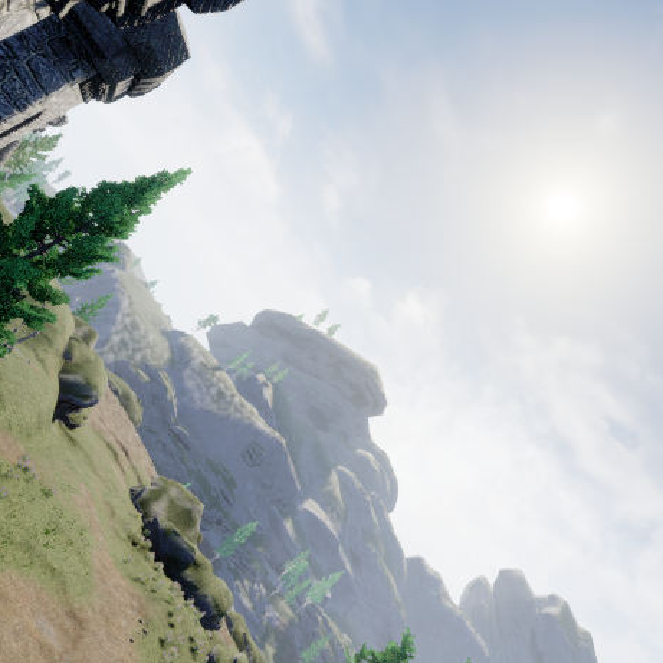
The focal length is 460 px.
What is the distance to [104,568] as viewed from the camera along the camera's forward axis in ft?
103

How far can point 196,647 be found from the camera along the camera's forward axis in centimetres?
3132

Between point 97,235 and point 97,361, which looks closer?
point 97,235

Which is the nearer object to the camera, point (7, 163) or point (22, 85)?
point (22, 85)

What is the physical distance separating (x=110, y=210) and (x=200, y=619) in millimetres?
34517

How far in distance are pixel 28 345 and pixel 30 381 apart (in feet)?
25.5

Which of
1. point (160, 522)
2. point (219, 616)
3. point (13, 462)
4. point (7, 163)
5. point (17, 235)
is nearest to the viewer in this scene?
point (17, 235)

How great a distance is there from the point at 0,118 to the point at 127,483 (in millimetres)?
47056

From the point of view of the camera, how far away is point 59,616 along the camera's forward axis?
2338 centimetres

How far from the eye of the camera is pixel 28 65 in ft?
51.1

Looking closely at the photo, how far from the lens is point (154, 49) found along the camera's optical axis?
52.9 feet

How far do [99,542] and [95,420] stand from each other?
106 feet

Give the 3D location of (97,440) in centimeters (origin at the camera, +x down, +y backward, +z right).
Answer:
(1276, -5591, -2741)

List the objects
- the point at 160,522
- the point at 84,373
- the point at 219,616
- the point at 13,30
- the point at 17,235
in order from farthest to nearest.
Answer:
the point at 84,373 → the point at 160,522 → the point at 219,616 → the point at 17,235 → the point at 13,30

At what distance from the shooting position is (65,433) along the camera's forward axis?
4673 centimetres

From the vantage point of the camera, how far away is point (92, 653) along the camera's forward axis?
23229 millimetres

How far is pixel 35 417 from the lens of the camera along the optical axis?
118ft

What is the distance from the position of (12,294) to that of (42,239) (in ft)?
6.90

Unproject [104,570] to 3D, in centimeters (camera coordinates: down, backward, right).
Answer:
(1550, -3110, -1469)

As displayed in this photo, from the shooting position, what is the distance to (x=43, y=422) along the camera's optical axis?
1486 inches

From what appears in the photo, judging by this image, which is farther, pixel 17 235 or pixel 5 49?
pixel 5 49

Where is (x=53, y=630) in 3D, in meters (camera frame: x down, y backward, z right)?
(13.67, -22.05, -12.64)

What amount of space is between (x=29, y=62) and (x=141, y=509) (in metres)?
42.8
